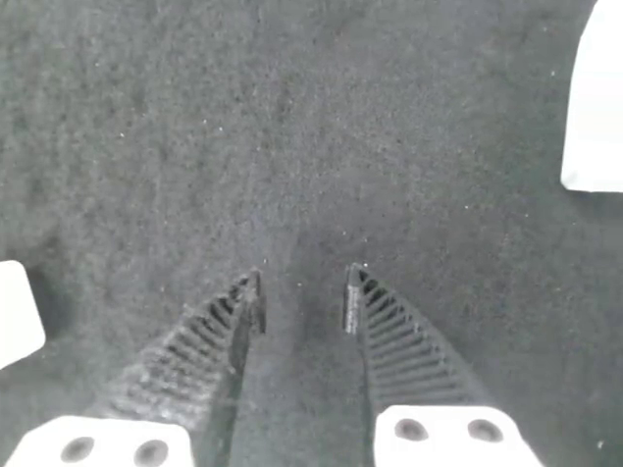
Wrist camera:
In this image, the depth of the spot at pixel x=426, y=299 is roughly 5 in.
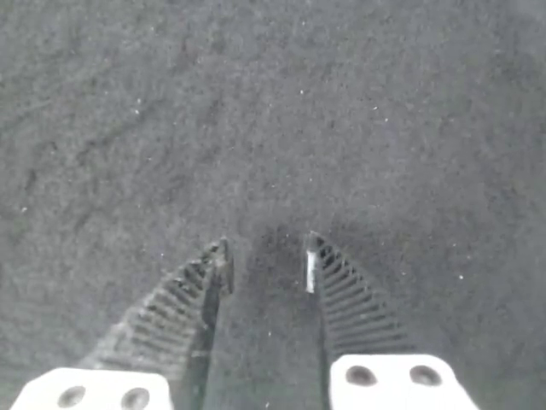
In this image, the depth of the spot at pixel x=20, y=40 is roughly 5 in.
